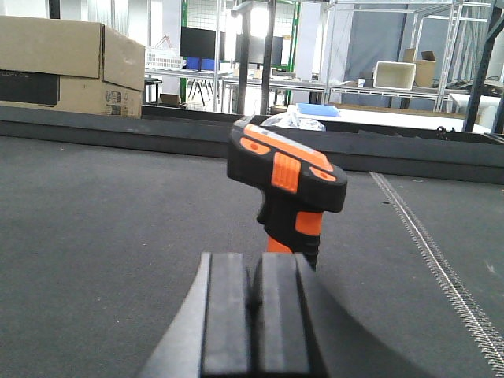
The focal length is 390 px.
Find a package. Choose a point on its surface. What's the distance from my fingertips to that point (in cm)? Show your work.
Where the fingertips would meet: pixel (253, 274), depth ~ 12.0 cm
Package: pixel (61, 64), depth ~ 96.2 cm
Ahead = object depth - fingertip depth = 96.2 - 12.0 = 84.2 cm
Right of the fingertips ~ -47.0 cm
Down from the fingertips ~ -30.7 cm
Straight-line distance = sqrt(ahead**2 + right**2 + down**2) = sqrt(84.2**2 + (-47.0)**2 + (-30.7)**2) = 101.2 cm
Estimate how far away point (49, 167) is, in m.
0.79
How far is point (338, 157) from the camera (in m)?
0.91
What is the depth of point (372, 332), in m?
0.37
